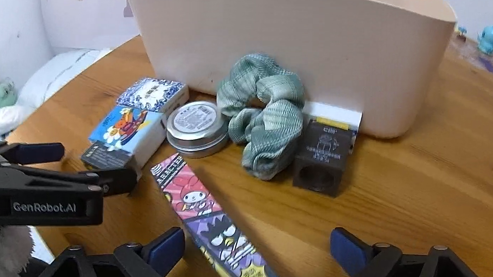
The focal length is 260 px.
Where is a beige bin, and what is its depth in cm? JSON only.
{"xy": [291, 45], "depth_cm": 16.5}
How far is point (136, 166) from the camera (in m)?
0.189
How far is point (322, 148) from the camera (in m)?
0.168
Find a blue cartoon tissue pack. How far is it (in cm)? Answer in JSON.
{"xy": [126, 127], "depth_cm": 20.3}
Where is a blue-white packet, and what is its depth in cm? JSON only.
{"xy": [153, 93], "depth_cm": 23.1}
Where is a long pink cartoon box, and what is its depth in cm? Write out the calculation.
Position in the image: (216, 225)
Endpoints: (195, 243), (228, 216)
Span in pixels = √((228 - 195)² + (243 - 216)²) = 43 px
Physical span ≈ 2.4 cm
Distance = focal length · physical span / span in pixels = 260 · 2.4 / 43 = 14.5 cm
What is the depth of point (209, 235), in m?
0.140
